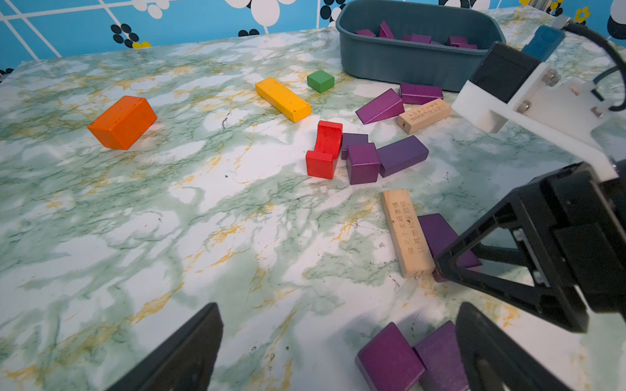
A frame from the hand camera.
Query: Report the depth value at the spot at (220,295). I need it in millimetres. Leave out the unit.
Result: 204
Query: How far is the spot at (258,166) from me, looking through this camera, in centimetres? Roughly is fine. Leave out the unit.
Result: 28
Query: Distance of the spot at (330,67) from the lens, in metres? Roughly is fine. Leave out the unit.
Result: 0.40
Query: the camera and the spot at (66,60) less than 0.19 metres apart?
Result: No.
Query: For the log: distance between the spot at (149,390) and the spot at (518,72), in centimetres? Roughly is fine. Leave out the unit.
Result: 20
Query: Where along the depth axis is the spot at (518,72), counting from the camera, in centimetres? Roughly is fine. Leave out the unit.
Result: 13
